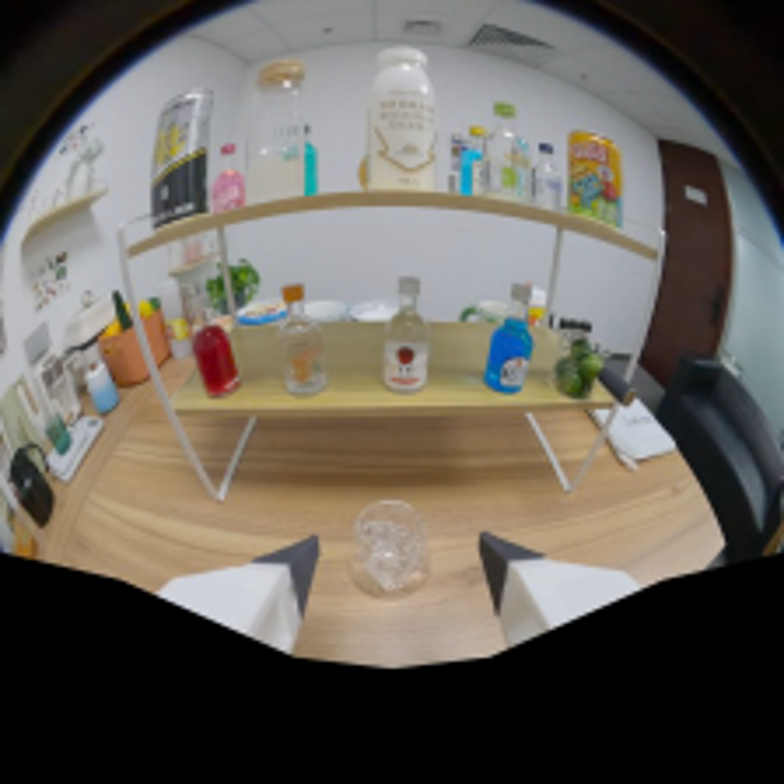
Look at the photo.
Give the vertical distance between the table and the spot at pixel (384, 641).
0.0 inches
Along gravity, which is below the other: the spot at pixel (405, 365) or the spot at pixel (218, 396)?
the spot at pixel (218, 396)
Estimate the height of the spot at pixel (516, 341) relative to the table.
8.4 inches
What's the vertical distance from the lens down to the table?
12.5 inches
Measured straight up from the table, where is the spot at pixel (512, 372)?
7.3 inches
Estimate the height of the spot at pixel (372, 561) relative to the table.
2.4 inches
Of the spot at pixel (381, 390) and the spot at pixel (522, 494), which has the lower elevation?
the spot at pixel (522, 494)
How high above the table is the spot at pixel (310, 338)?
8.5 inches
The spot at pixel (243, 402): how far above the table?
6.3 inches
